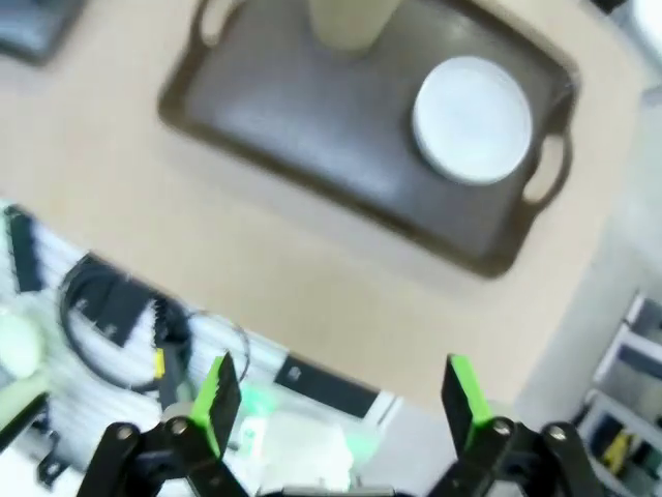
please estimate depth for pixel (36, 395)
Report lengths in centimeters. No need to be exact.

46

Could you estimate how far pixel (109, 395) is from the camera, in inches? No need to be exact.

21

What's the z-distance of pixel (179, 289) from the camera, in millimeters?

364

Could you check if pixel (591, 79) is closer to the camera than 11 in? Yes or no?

No.

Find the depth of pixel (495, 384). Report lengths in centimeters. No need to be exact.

41

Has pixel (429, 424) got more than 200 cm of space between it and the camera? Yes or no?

No.

